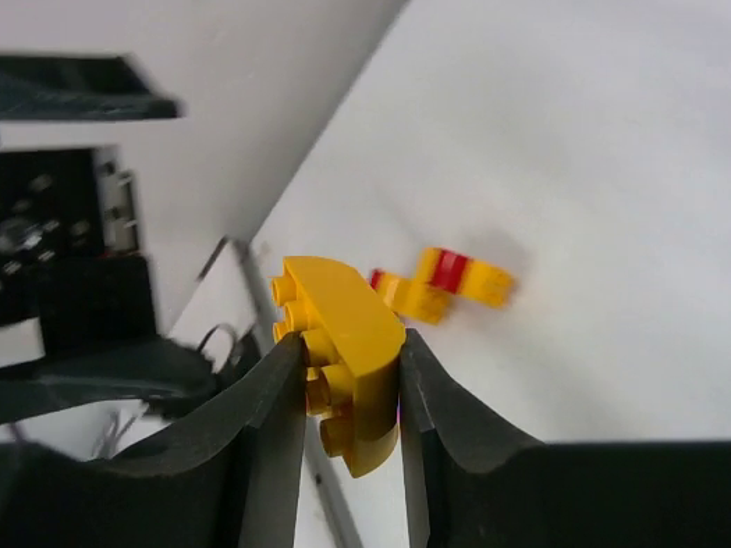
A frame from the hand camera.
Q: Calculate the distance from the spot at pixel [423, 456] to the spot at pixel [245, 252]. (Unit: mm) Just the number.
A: 832
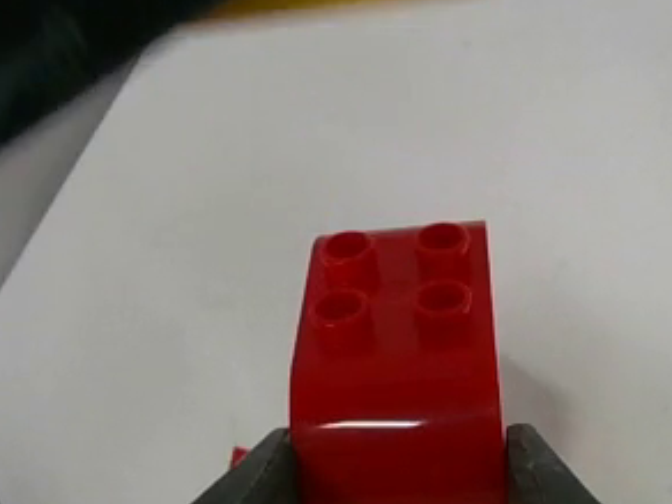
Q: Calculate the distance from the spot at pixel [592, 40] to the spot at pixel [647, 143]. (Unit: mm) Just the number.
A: 61
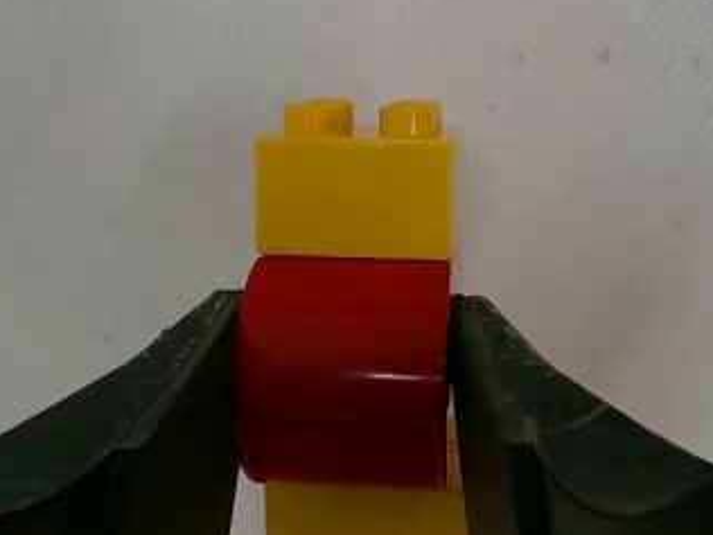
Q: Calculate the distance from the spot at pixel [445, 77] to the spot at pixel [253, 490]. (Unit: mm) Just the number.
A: 122
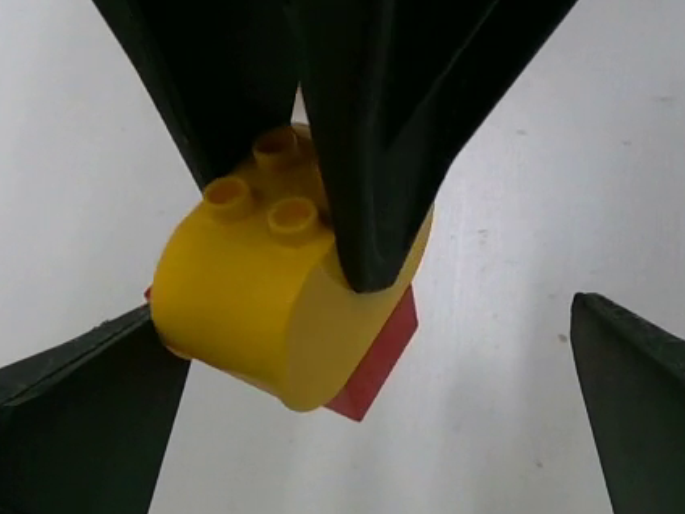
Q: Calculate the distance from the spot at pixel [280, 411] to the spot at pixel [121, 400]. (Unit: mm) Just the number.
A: 281
